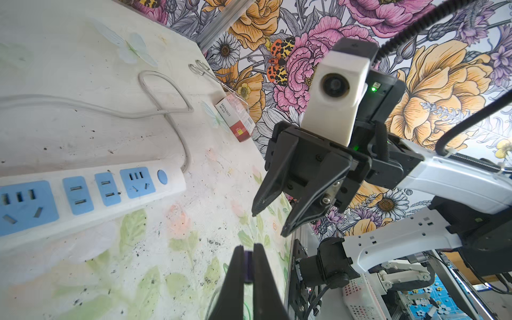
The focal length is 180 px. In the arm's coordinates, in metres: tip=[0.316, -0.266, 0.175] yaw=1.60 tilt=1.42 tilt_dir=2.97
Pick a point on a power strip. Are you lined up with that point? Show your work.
Power strip: pixel (56, 203)
Going straight down, the gripper lands at: (99, 305)
Gap right in the image ≈ -0.077 m
Gap up in the image ≈ 0.050 m
Image right, in the arm's axes = (cos(yaw), sin(yaw)) = (cos(1.60), sin(1.60)) = (-0.029, 1.000)
Image up, in the arm's axes = (-sin(yaw), cos(yaw)) = (-1.000, -0.029)
Move = gap right * image right + gap up * image up = -0.077 * (-0.029, 1.000) + 0.050 * (-1.000, -0.029) = (-0.048, -0.078) m
Goal = tip + move = (0.316, -0.266) + (-0.048, -0.078) = (0.268, -0.344) m
Distance to move = sqrt((-0.048)^2 + (-0.078)^2) = 0.092 m
Lined up (within 0.02 m)? 0.092 >= 0.02, so no
